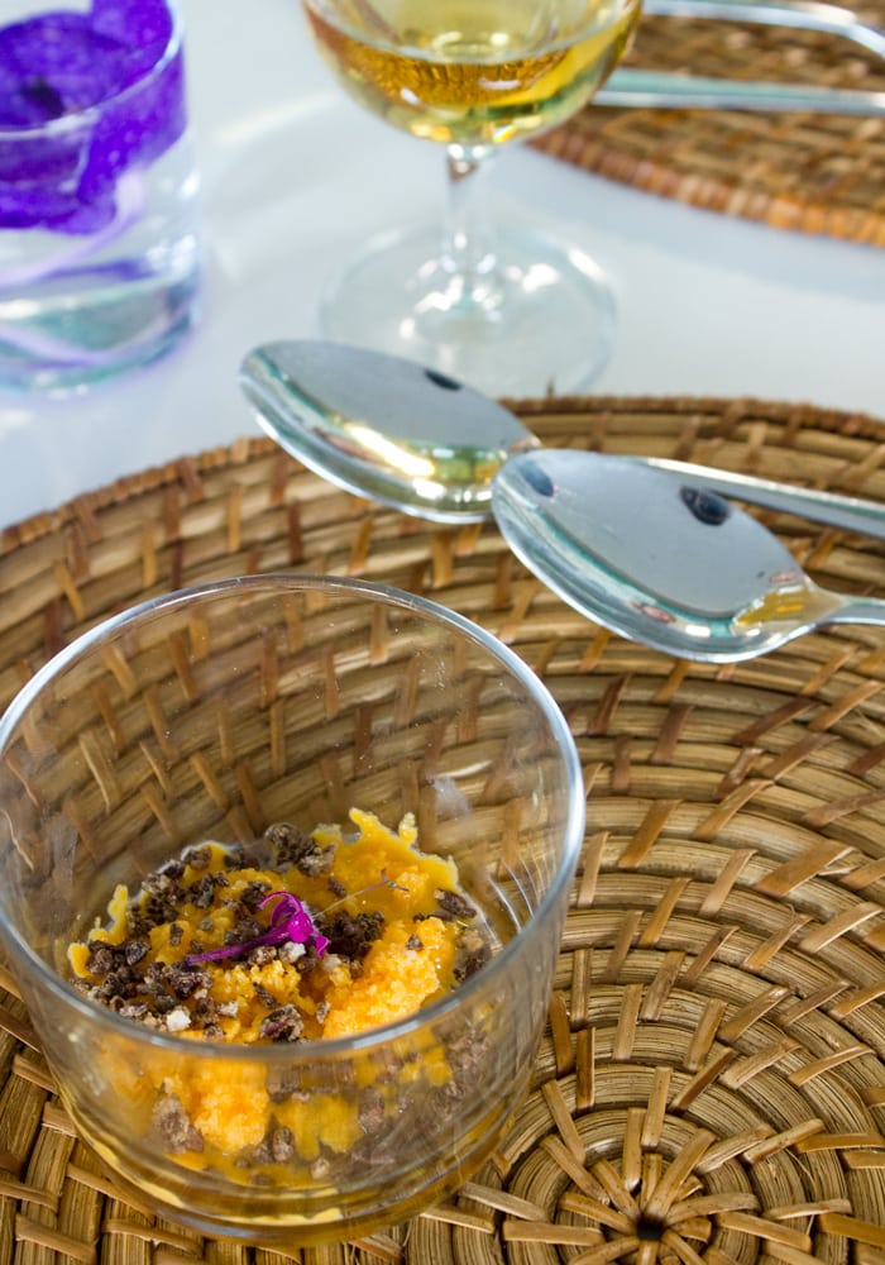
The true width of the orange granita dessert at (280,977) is 58 mm.
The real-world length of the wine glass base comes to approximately 59 mm.
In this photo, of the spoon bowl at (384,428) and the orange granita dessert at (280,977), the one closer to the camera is the orange granita dessert.
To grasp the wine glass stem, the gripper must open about 10 mm.
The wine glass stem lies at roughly 524 mm from the camera.
